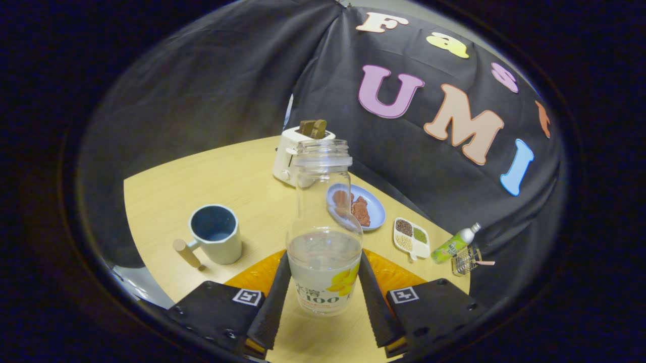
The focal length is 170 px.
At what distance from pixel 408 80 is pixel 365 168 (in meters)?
0.59

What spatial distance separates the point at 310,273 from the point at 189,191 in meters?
0.45

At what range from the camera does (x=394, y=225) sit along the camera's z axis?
1.570 feet

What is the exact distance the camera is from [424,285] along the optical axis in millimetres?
67

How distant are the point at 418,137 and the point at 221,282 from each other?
34.42 inches

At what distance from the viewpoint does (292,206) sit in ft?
1.49

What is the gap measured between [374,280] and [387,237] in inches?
15.56

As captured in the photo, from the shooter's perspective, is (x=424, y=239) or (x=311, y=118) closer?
(x=424, y=239)

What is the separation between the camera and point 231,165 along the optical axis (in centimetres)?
51.9

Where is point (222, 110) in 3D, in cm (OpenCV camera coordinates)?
(-46.6, -39.8, 54.9)

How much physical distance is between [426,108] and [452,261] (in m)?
0.72

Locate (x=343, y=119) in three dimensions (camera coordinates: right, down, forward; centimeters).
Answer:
(9.1, -43.4, 83.7)

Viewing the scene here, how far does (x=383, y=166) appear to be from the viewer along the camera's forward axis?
0.81m

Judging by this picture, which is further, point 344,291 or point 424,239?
point 424,239

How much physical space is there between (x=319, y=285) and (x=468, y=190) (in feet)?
2.62

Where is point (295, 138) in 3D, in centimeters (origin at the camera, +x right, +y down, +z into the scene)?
(-8.7, -16.2, 44.1)

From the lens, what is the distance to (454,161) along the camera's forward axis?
0.56m

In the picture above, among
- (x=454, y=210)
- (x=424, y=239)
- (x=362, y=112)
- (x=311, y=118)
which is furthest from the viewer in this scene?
(x=311, y=118)

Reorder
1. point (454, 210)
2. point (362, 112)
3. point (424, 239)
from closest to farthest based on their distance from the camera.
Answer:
point (424, 239) → point (454, 210) → point (362, 112)

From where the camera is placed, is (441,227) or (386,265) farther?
(441,227)

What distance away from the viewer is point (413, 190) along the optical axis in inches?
29.38

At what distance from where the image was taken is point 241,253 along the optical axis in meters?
0.28

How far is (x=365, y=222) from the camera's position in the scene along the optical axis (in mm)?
446
